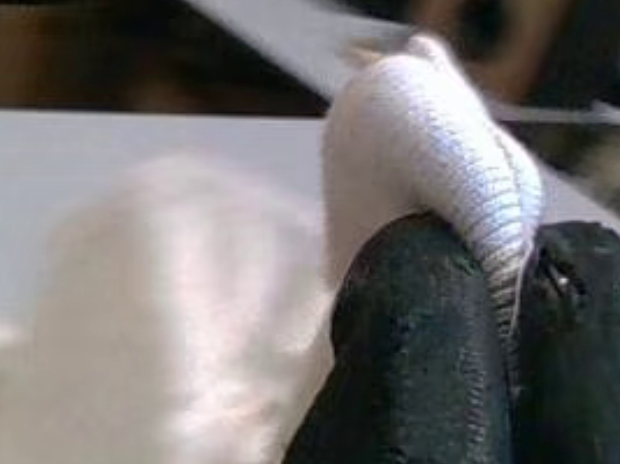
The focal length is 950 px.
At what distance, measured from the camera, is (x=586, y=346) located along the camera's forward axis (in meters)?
0.07

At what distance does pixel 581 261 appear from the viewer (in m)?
0.08

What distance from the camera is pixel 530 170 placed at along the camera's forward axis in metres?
0.09

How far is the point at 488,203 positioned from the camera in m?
0.08

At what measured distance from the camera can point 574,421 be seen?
0.210 feet

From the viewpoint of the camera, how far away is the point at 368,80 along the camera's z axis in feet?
0.32

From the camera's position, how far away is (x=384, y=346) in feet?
0.23
